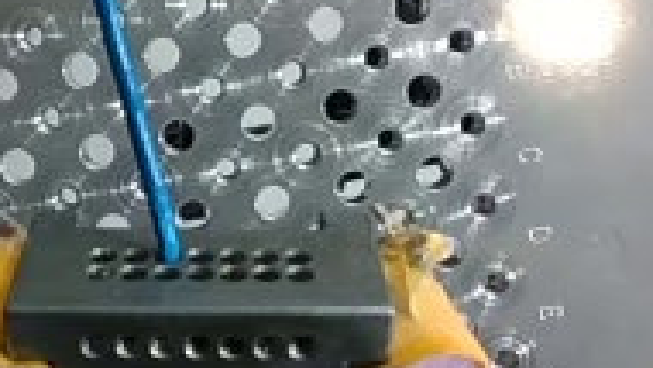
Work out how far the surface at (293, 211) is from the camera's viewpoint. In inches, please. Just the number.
10.1
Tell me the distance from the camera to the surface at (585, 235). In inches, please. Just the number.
10.4
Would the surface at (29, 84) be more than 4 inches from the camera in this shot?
yes
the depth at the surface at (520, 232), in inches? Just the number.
10.3
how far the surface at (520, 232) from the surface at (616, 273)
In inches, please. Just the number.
1.0
